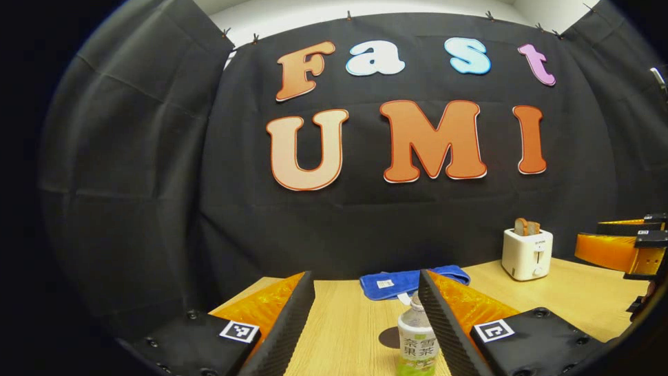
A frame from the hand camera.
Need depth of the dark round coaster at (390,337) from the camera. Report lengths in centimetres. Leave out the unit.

36.0

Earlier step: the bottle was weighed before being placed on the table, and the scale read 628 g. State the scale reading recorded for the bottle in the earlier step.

628 g

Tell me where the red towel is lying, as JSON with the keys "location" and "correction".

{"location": "on the table, near the black backdrop", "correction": "the towel is blue, not red"}

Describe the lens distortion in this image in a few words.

Strong fisheye distortion, dark corners

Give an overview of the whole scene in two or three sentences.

A gripper with orange and black fingers reaches over a light wooden table holding a bottle with a green and white label, a dark round coaster, a blue towel and a white toaster with bread in it. Behind the table hangs a black cloth with large colourful letters reading "Fast UMI". Part of another orange and black gripper is visible at the right edge.

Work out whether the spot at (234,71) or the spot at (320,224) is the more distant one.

spot at (234,71)

